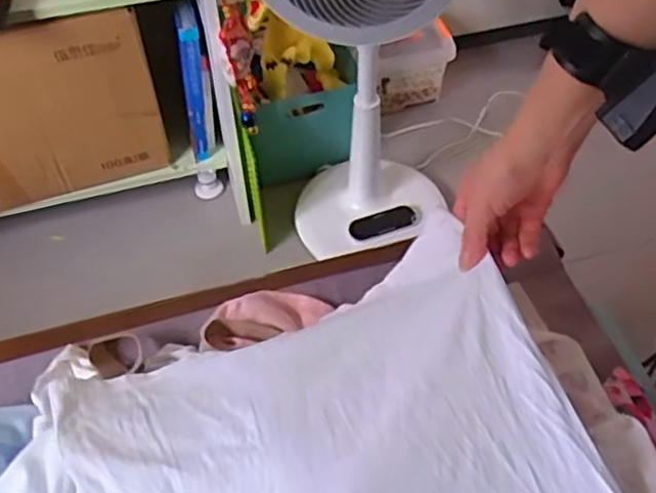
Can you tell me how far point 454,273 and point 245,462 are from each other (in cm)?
21.6

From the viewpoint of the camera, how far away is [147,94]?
115.7cm

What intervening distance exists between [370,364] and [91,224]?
98.5 centimetres

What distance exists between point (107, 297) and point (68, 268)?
0.097 meters

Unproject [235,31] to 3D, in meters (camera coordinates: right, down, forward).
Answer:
(-0.135, -0.317, 0.983)

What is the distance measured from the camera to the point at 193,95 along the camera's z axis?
1196mm

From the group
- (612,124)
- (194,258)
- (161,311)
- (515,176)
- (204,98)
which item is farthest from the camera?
(194,258)

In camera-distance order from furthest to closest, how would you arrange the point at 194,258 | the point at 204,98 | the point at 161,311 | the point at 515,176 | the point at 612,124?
the point at 194,258
the point at 204,98
the point at 161,311
the point at 515,176
the point at 612,124

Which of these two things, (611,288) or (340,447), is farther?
(611,288)

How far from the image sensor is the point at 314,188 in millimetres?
1360

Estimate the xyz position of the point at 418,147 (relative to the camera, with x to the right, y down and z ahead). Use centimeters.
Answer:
(19.9, -22.2, 150.1)

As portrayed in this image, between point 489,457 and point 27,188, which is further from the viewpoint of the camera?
point 27,188

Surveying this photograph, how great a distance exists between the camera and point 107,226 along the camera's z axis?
1359 millimetres

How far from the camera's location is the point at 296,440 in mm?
476

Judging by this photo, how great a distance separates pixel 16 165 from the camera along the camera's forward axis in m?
1.173

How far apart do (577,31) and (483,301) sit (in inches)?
8.18

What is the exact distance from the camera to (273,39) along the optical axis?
1.095 meters

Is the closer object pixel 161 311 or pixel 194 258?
pixel 161 311

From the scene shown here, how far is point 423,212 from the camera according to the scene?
1.292m

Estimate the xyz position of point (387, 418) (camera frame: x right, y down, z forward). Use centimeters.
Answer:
(4.0, 11.3, 47.4)

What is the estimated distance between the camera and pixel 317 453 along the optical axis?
46.4cm

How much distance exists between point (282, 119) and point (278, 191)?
15.8 cm

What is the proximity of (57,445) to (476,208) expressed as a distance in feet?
1.147
